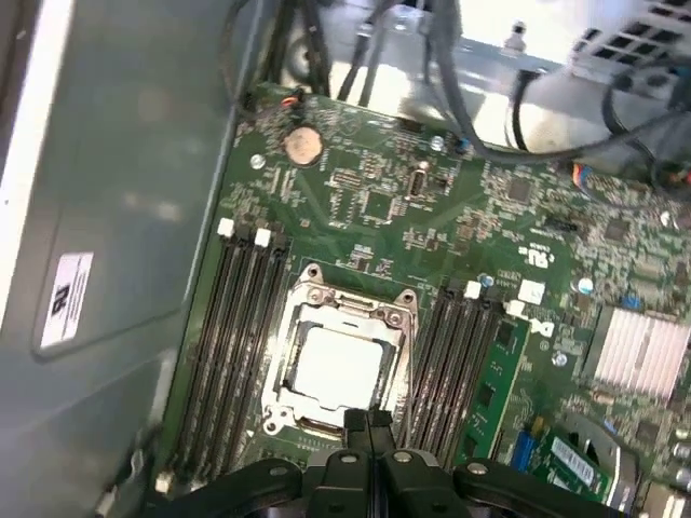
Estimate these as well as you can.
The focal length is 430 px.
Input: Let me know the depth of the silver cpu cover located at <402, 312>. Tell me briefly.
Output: The depth of the silver cpu cover located at <402, 312> is 9.4 in.
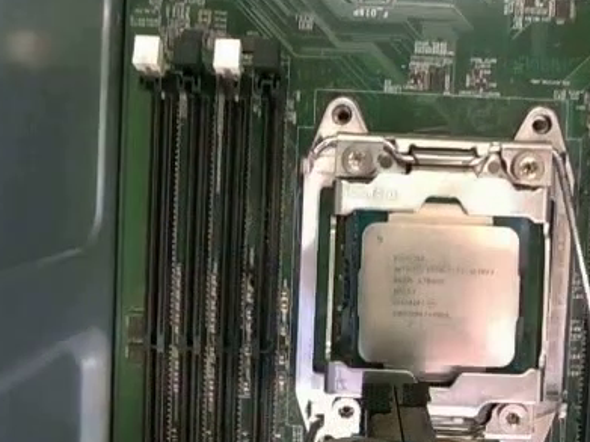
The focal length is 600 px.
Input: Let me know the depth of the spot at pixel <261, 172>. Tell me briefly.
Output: The depth of the spot at pixel <261, 172> is 6.6 in.
